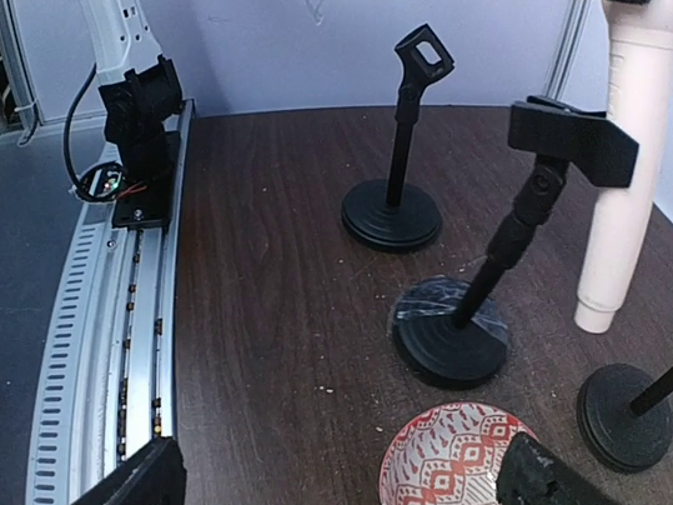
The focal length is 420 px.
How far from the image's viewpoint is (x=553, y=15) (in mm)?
664

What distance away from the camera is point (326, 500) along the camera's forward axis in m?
0.266

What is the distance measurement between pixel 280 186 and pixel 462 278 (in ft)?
0.787

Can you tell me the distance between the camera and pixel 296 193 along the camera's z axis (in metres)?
0.500

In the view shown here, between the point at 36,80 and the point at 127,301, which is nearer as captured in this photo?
the point at 127,301

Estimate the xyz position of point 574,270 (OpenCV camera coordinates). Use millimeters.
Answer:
(277, 23, 439)

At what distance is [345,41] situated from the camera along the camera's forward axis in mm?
644

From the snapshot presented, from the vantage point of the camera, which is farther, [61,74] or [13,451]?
[61,74]

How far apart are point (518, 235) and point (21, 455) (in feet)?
1.341

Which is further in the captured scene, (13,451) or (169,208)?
(169,208)

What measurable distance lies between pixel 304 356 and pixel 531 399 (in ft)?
0.660

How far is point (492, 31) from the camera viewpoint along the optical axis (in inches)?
26.59

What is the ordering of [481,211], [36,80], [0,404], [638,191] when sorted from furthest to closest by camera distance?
1. [36,80]
2. [481,211]
3. [0,404]
4. [638,191]

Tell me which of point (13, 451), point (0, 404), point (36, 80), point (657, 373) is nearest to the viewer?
point (13, 451)

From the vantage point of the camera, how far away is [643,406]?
0.281 metres

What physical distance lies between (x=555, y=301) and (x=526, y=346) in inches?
2.94

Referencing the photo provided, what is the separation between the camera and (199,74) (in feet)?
2.062

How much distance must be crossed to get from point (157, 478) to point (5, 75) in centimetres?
80.0

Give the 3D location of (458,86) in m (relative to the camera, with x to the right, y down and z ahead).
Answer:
(0.235, -0.314, 0.745)

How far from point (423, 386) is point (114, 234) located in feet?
1.169

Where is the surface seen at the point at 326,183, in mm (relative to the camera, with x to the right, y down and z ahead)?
(-12, -85, 519)

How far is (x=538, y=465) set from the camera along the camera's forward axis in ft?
0.244

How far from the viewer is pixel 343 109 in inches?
25.95
